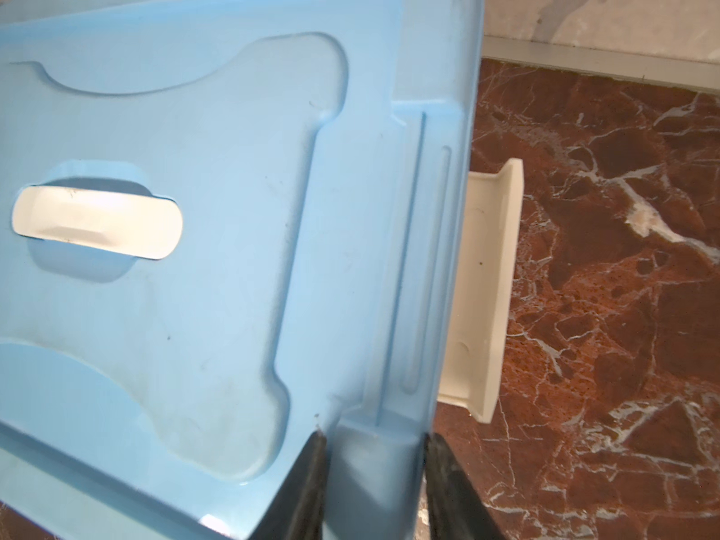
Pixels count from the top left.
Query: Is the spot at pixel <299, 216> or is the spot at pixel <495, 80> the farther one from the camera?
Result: the spot at pixel <495, 80>
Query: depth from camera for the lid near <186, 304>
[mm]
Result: approximately 130 millimeters
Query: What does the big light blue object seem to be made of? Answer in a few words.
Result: Molded plastic
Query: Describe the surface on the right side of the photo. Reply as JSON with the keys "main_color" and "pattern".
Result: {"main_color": "reddish brown", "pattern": "marble-like with pale veins"}
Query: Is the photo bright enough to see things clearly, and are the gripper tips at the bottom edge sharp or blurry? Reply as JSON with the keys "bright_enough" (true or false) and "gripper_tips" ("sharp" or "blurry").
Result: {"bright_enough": true, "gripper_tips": "blurry"}
